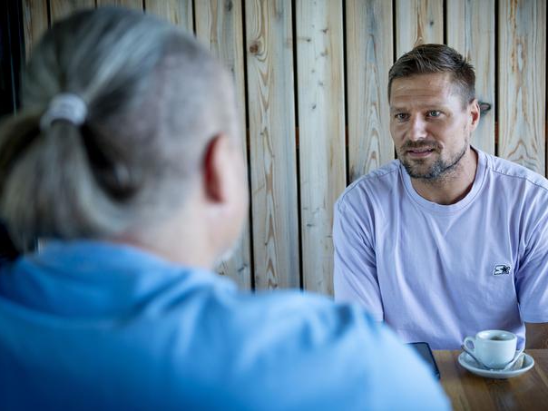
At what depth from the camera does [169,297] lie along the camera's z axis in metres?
0.53

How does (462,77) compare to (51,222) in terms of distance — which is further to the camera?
(462,77)

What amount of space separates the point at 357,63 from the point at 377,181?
60 centimetres

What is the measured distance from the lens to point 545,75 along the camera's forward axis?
226cm

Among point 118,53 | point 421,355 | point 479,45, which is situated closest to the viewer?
point 118,53

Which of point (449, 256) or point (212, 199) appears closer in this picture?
point (212, 199)

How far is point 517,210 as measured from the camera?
5.84 ft

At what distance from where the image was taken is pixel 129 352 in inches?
19.3

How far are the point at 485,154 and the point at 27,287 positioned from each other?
1.68 m

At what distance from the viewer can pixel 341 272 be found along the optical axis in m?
1.88

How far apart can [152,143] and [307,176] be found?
179 centimetres

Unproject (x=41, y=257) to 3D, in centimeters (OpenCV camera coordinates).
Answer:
(-24, 5, 61)

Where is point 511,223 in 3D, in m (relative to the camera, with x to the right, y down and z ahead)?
(0.73, 0.06, 1.79)

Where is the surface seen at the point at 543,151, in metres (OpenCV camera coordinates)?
(1.06, -0.21, 2.28)

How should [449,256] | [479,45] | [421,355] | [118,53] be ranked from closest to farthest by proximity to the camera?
[118,53] → [421,355] → [449,256] → [479,45]

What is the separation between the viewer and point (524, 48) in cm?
225

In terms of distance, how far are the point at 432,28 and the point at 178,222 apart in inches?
75.7

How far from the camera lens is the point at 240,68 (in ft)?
7.59

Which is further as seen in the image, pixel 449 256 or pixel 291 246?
pixel 291 246

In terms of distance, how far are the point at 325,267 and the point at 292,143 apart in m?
0.52

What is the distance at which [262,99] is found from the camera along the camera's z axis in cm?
232

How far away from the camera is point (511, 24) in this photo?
2.25 m

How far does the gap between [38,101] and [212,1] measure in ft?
6.04
